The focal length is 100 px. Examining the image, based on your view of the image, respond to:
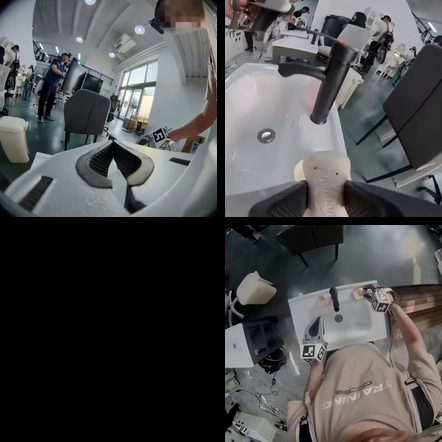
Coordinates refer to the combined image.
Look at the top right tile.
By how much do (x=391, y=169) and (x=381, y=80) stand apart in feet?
9.90

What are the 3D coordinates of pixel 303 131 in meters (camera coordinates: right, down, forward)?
(-0.070, 0.052, 0.221)

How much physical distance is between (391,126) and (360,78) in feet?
2.76

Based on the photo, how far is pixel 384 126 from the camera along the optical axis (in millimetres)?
1223

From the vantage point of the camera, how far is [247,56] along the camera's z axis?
1.68m

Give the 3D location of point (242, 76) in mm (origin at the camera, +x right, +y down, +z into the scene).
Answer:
(-346, -147, 306)

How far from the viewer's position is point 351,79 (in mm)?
870

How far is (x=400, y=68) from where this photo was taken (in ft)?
10.94

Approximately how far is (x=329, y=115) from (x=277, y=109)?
0.688 ft

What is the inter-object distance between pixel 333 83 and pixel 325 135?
0.12 meters

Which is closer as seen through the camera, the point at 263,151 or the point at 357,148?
the point at 263,151

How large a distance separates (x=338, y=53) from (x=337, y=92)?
2.83 inches

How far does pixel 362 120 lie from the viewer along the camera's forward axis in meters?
1.14

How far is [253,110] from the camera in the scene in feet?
0.99

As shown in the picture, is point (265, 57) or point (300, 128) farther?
point (265, 57)

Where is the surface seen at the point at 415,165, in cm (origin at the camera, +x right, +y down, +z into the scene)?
(35.1, 21.6, 31.0)

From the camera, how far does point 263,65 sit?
409 mm

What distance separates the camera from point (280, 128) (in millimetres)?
304

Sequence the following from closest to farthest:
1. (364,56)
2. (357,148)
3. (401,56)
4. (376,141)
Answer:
(357,148)
(376,141)
(364,56)
(401,56)

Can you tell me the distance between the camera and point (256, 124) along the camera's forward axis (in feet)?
0.92

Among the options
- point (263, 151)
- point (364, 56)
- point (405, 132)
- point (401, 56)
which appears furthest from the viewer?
point (401, 56)

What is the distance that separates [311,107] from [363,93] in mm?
1587

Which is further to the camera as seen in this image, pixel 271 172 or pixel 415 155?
pixel 415 155
